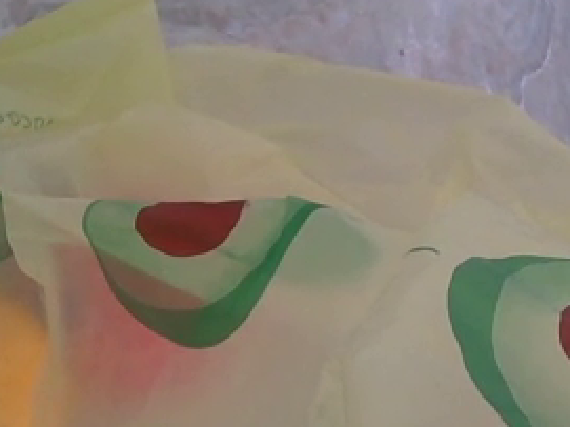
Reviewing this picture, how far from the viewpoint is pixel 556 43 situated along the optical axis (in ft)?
1.653

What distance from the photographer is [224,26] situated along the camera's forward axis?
34.3 cm

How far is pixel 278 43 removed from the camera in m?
0.361

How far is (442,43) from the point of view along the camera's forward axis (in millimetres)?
431

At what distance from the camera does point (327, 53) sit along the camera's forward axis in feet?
1.238
